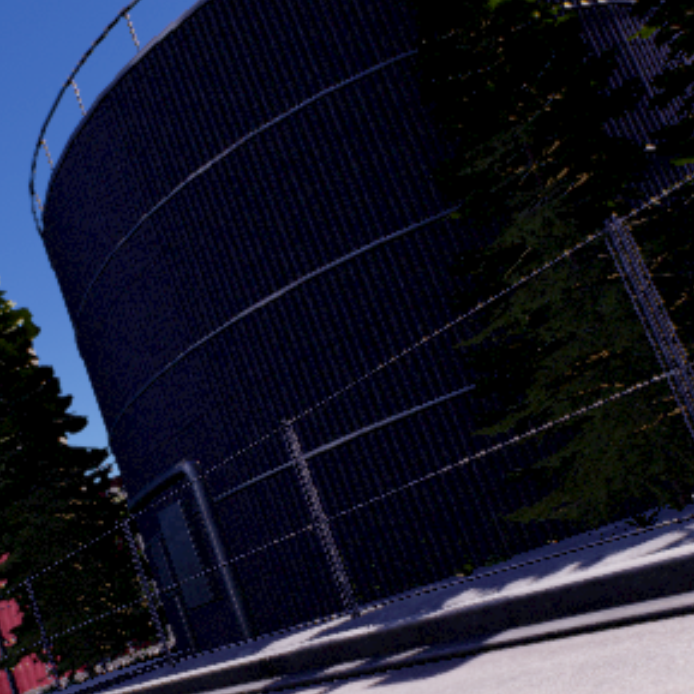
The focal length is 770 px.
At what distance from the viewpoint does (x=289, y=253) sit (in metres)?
15.2

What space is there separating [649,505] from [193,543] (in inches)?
341

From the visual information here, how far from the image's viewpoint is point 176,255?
16.3 m

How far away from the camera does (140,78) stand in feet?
56.0

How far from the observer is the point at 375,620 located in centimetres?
999

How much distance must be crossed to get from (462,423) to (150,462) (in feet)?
24.6

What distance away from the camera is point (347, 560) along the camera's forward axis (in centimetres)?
1395

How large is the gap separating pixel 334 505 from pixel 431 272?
14.8 ft

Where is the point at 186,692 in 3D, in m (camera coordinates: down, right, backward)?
(3.96, -1.84, -8.14)

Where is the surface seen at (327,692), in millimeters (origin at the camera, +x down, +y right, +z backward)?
(2636, -141, -5558)

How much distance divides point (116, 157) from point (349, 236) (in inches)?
238

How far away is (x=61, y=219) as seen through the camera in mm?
19426

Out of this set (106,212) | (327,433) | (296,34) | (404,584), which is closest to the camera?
(404,584)

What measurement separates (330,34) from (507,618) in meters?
13.0

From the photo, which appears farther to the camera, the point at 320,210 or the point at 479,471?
the point at 320,210

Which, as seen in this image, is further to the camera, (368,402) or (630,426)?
(368,402)

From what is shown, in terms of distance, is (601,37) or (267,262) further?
(601,37)

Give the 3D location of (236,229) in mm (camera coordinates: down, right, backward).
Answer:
(-2236, -2277, -15685)

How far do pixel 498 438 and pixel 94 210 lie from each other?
10.6 metres

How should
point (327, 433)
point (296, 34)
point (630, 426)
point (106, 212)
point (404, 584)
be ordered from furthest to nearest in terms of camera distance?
point (106, 212), point (296, 34), point (327, 433), point (404, 584), point (630, 426)

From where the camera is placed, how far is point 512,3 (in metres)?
12.9

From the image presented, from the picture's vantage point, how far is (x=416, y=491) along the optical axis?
45.1 ft

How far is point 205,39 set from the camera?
54.0 feet
